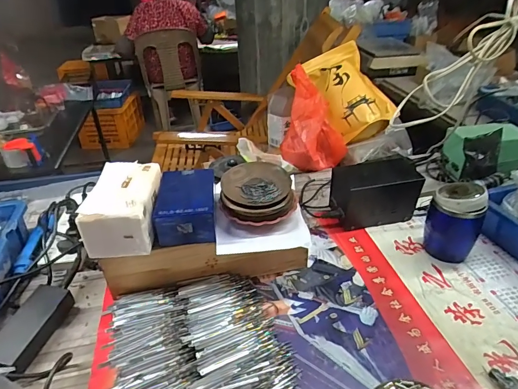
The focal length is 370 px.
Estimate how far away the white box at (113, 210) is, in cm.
60.5
